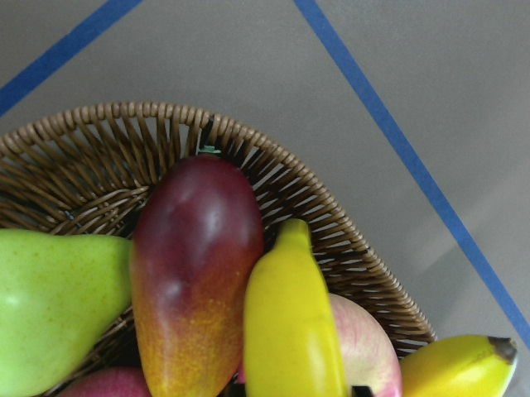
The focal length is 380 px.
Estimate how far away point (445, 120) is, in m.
0.238
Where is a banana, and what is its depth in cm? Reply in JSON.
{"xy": [291, 347], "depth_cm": 12.3}
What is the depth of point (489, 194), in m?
0.255
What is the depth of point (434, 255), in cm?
25.7
